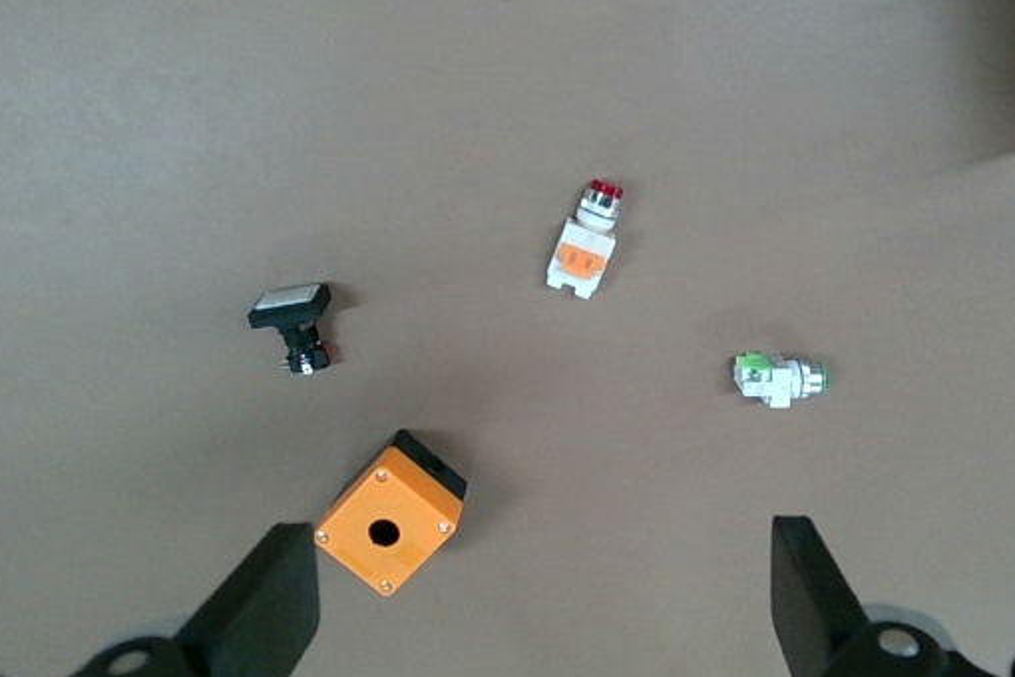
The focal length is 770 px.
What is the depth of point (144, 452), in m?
0.59
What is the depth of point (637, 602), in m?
0.63
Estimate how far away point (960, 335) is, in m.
0.59
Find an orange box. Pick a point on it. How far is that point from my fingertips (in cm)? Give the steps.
Where the fingertips would meet: pixel (548, 537), depth ≈ 16.4 cm
Orange box: pixel (399, 514), depth ≈ 54.0 cm
Ahead = object depth − fingertip depth = 54.0 − 16.4 = 37.6 cm
Right of the fingertips ≈ -12.9 cm
Down from the fingertips ≈ 12.7 cm
Distance = √(ahead² + right² + down²) = √(37.6² + (-12.9)² + 12.7²) = 41.7 cm
